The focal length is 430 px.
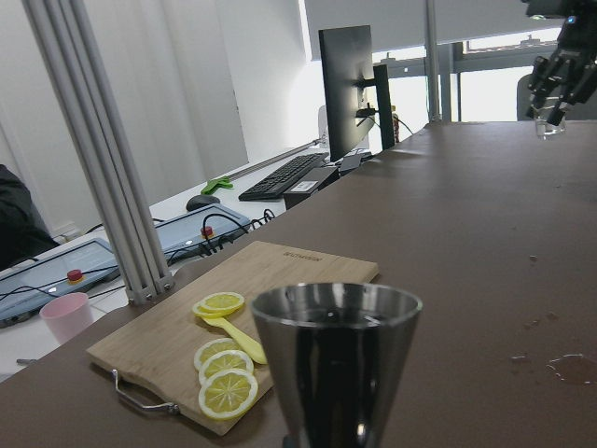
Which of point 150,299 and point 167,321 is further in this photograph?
point 150,299

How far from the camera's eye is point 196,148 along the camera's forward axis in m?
2.845

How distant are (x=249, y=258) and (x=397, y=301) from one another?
59.3 cm

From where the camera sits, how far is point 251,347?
0.475 metres

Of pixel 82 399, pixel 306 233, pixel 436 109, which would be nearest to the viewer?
pixel 82 399

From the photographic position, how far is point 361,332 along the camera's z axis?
96 mm

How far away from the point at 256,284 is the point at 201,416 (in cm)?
23.8

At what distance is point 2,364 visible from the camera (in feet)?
2.448

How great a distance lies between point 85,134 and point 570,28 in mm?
694

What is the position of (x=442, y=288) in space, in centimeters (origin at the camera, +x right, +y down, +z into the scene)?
(19.0, 8.3, 57.5)

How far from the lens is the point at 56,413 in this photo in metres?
0.464

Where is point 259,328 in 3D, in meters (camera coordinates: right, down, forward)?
(-0.010, 0.025, 0.109)

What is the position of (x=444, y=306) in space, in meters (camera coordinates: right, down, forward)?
(0.181, 0.100, 0.541)

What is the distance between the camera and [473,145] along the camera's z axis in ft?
3.902

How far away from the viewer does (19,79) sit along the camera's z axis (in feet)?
7.400

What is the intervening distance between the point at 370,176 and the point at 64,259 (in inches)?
30.53

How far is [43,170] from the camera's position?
2.401m

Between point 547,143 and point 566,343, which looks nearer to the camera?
point 566,343

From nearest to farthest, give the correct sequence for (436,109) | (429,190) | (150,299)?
1. (150,299)
2. (429,190)
3. (436,109)

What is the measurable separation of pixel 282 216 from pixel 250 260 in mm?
228

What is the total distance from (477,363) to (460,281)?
16.1cm

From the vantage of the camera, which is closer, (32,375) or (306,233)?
(32,375)

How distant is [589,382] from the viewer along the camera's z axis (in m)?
0.400
